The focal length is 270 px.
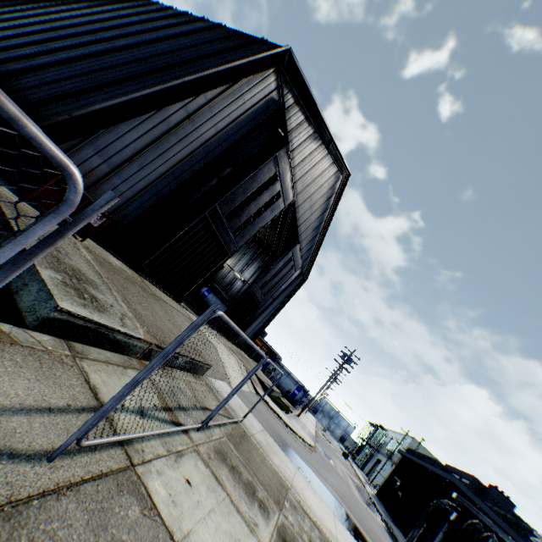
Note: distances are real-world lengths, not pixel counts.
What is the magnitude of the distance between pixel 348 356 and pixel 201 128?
93.1ft

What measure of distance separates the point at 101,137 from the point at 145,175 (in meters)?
1.98

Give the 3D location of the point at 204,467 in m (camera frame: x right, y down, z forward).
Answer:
(-1.22, 3.62, 4.98)

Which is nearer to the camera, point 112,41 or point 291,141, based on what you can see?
point 112,41

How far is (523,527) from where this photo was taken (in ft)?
64.3

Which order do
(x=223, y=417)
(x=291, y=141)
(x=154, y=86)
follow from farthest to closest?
(x=291, y=141)
(x=154, y=86)
(x=223, y=417)

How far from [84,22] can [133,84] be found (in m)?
7.81

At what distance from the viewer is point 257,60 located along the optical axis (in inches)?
414

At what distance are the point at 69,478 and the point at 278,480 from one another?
681 cm

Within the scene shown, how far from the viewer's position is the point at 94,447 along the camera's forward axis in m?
3.26

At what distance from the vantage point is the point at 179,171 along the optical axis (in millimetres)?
11469

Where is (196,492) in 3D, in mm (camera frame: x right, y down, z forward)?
(-1161, 3432, 4199)

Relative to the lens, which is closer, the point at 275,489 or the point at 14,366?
the point at 14,366

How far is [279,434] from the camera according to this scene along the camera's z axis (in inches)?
564

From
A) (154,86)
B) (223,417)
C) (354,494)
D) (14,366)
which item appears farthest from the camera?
(354,494)

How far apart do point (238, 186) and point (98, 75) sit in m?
6.91

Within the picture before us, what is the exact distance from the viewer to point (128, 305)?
7230 mm

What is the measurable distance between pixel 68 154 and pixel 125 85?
3.01m

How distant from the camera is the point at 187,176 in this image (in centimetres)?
1189

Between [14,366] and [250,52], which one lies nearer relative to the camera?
[14,366]

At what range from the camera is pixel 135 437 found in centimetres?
374

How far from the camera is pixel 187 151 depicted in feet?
36.6

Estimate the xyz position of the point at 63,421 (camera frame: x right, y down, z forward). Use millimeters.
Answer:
(-2444, 1767, 3186)
